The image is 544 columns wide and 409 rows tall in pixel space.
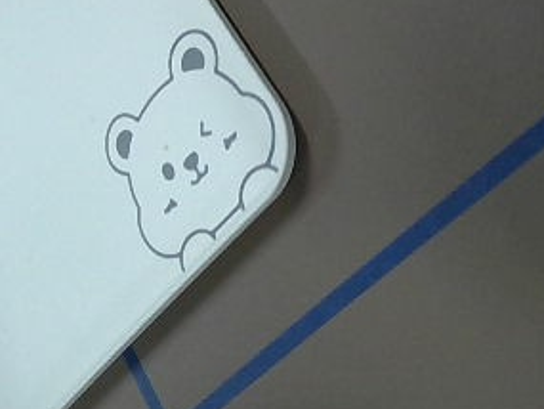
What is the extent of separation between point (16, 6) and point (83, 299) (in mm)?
192

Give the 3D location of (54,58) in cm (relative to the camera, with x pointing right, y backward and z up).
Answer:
(-13.3, -53.8, 8.9)

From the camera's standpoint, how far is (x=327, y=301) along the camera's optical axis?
420mm

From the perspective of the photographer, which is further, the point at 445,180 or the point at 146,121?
the point at 146,121

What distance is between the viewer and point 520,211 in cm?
35.6

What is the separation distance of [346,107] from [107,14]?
0.17 metres

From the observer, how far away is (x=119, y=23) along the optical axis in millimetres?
500

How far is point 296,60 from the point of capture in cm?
42.3

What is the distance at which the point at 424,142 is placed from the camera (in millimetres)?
382

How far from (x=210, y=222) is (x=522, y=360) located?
17.7 centimetres

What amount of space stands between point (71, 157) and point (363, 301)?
219 mm

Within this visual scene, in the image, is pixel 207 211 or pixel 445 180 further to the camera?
pixel 207 211

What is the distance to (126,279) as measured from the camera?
505mm

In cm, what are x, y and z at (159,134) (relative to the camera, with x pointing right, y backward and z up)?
(-6.2, -48.2, 3.8)

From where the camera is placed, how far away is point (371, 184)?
0.40m

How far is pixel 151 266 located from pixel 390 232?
0.15m

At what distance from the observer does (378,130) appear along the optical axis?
39.6 cm

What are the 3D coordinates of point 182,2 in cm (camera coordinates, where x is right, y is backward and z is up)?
(-4.8, -46.7, 10.8)

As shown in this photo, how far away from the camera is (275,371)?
0.44 metres

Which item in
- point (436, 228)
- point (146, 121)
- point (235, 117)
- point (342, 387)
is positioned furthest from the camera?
point (146, 121)

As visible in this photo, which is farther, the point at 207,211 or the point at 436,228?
the point at 207,211

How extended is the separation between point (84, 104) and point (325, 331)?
207 mm

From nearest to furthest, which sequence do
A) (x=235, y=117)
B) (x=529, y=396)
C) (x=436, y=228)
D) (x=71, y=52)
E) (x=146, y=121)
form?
(x=529, y=396)
(x=436, y=228)
(x=235, y=117)
(x=146, y=121)
(x=71, y=52)
